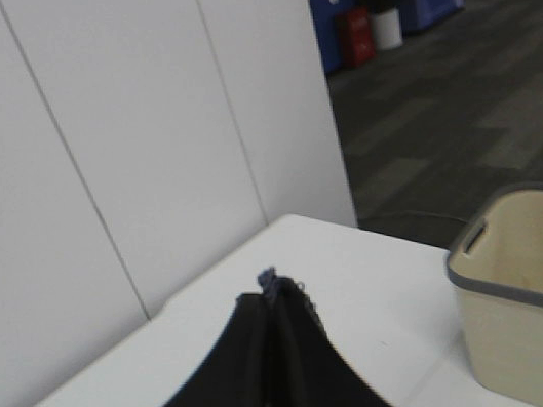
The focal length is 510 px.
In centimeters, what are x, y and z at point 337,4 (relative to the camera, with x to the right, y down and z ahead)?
(65.5, -198.9, 505.9)

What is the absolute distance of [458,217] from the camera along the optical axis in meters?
2.40

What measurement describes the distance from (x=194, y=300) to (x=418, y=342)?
493 millimetres

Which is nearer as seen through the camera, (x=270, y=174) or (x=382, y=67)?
(x=270, y=174)

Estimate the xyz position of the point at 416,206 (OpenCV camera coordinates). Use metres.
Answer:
(0.739, 0.015, 2.598)

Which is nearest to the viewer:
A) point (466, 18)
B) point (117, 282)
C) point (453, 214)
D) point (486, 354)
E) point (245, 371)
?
point (245, 371)

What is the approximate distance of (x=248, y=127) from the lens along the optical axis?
1227 mm

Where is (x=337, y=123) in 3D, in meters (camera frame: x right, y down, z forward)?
(0.519, -0.633, 3.994)

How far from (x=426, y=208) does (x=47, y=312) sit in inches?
79.18

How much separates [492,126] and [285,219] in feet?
7.57

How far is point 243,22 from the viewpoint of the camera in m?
1.15

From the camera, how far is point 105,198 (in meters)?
0.98

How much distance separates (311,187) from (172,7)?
644mm

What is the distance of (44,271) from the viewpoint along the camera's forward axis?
930mm

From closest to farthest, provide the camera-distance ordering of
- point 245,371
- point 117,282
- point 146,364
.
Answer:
1. point 245,371
2. point 146,364
3. point 117,282

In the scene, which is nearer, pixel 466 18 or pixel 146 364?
pixel 146 364

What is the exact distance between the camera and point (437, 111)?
3.60 m

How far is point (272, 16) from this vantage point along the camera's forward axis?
121.5 centimetres

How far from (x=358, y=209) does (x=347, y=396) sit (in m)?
2.71

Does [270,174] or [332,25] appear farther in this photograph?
[332,25]

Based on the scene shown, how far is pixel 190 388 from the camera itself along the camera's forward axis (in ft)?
0.26

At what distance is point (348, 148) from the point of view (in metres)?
3.52

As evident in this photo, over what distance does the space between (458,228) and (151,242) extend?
1659mm
